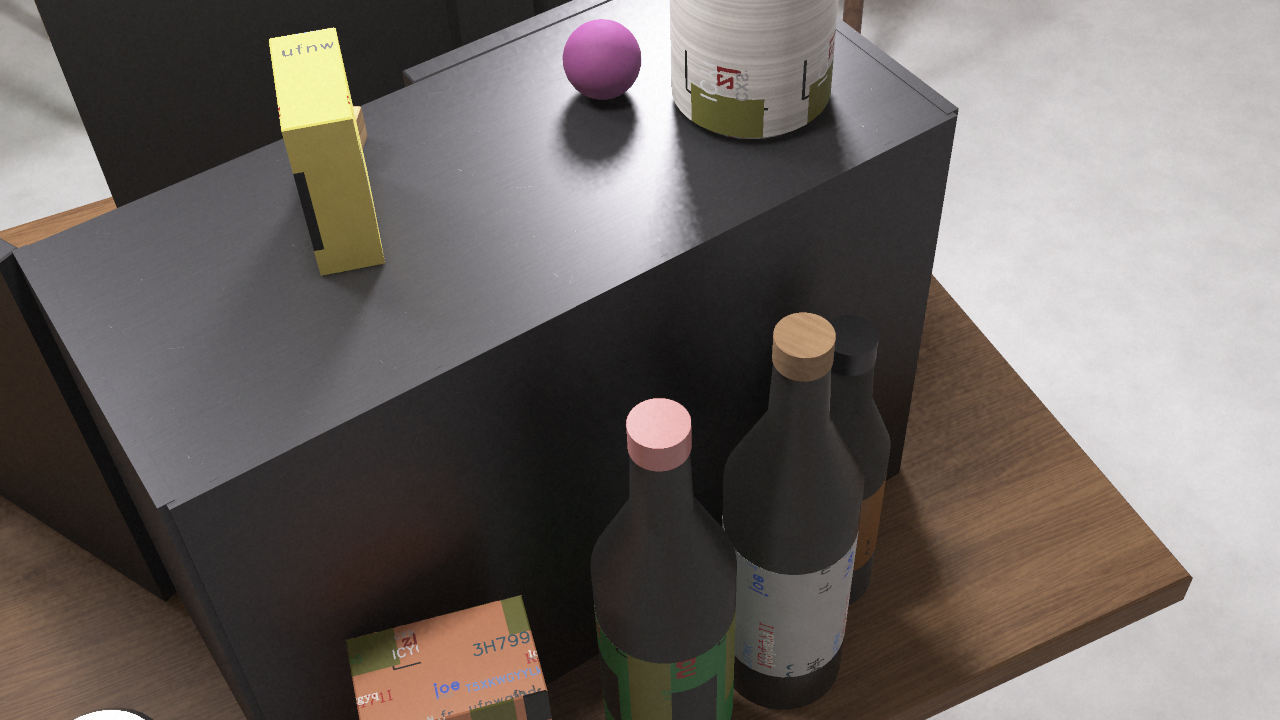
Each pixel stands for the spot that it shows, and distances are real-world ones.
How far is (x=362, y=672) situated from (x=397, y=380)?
0.564 feet

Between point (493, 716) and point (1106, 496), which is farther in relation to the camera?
point (1106, 496)

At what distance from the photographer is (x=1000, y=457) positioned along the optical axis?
3.419 ft

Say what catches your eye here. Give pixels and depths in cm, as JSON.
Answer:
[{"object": "ball", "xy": [602, 59], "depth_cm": 78.5}, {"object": "box", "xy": [325, 150], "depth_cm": 67.7}]

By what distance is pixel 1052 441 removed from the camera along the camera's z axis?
3.445 feet

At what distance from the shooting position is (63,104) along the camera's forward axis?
7.768ft

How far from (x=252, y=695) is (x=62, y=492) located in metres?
0.264

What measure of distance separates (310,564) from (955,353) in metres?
0.563

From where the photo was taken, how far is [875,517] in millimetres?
908

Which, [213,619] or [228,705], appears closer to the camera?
[213,619]

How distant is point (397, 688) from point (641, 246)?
0.256 m

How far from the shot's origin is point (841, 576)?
0.827m

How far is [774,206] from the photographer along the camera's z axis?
75.6 centimetres

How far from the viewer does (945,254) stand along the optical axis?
81.92 inches

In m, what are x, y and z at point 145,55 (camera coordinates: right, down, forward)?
(-0.317, -0.195, 0.952)

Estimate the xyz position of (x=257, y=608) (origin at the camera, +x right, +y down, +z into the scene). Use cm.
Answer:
(-18.5, 12.0, 71.8)

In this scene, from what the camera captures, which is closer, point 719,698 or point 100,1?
point 719,698

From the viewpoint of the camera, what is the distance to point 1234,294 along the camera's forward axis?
2.012m
